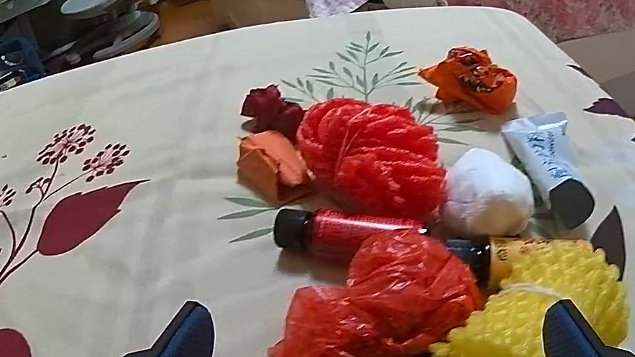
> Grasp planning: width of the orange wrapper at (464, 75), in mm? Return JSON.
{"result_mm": 36}
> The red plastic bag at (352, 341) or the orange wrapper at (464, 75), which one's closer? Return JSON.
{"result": "red plastic bag"}
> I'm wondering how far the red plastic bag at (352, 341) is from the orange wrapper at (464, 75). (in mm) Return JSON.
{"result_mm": 199}
